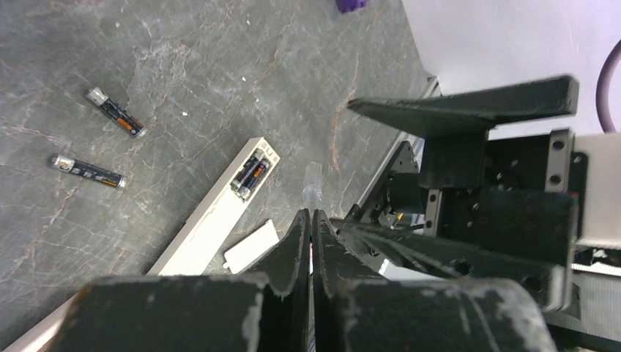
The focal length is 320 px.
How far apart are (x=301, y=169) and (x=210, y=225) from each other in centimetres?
13.8

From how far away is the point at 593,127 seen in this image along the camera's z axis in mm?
563

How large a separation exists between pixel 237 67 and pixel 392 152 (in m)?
0.30

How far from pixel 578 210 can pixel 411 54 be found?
48.0cm

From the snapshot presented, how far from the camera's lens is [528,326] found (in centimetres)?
3.1

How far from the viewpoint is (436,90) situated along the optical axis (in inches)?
25.77

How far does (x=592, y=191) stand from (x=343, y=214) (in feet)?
0.92

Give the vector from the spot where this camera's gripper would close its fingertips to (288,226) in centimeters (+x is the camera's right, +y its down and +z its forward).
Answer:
(-2.8, 3.6, 19.8)

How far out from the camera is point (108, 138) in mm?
221

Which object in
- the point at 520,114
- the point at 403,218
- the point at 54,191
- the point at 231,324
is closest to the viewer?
the point at 231,324

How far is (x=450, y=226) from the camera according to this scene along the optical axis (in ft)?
0.70

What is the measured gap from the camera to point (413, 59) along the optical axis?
0.58 meters

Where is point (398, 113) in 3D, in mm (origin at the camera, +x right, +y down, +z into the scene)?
(52, -41, 202)

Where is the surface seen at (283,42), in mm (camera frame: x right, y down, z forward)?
(-35, -147, 344)

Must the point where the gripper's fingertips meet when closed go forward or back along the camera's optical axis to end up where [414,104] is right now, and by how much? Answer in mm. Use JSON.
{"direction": "forward", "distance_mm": 45}

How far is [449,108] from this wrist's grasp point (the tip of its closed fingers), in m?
0.11

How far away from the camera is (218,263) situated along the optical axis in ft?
0.93

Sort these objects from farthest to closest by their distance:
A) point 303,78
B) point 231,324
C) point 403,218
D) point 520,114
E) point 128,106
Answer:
point 403,218 > point 303,78 > point 128,106 > point 520,114 > point 231,324

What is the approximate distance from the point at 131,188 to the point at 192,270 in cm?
7.6

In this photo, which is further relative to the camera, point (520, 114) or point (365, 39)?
point (365, 39)

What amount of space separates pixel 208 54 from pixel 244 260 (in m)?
0.19

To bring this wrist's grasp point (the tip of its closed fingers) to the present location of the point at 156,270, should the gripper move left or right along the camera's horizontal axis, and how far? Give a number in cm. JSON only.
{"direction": "left", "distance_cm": 11.4}

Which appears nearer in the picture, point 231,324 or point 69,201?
point 231,324

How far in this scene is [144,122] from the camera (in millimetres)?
238

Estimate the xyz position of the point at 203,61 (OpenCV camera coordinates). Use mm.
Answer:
(-98, -100, 274)

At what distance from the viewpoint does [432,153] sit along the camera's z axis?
9.34 inches
